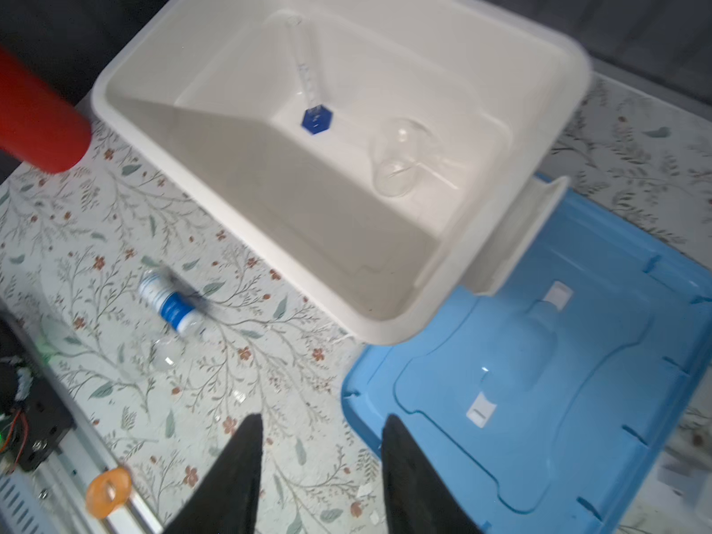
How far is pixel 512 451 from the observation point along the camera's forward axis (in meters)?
0.31

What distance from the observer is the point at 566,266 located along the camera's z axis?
349mm

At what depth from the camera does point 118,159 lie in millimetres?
414

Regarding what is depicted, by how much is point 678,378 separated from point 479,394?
179 millimetres

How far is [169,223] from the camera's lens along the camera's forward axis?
0.39 meters

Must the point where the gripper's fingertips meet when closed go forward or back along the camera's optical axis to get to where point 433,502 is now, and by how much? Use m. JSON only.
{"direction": "back", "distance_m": 0.031}

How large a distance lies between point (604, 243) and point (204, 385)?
46.8cm

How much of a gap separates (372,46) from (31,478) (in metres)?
0.59

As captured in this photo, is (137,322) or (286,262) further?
(137,322)

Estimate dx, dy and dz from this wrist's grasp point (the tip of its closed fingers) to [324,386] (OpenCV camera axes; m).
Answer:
(-0.026, 0.075, 0.238)

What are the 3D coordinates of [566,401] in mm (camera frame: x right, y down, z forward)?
(201, 122, 319)

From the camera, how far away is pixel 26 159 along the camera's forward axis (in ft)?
1.25

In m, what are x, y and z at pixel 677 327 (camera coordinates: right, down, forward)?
(0.310, 0.054, 0.333)

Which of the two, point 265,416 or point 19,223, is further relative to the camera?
point 19,223

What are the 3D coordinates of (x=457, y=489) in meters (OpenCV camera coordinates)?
(0.094, 0.199, 0.304)

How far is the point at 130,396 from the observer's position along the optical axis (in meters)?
0.34

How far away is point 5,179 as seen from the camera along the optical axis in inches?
17.38

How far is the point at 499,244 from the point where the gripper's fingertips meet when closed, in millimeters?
167

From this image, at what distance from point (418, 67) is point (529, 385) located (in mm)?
310

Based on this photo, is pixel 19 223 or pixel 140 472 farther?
pixel 19 223

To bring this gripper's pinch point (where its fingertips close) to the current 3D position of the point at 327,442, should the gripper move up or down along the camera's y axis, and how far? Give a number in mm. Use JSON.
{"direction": "down", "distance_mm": 126}

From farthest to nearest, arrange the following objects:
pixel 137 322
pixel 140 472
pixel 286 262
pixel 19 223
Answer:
pixel 19 223 → pixel 137 322 → pixel 140 472 → pixel 286 262

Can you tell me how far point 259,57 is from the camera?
0.34 meters

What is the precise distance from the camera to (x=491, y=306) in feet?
1.12

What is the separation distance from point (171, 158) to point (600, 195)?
0.44m

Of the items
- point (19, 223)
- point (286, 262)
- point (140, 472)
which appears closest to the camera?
point (286, 262)

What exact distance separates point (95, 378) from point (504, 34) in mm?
532
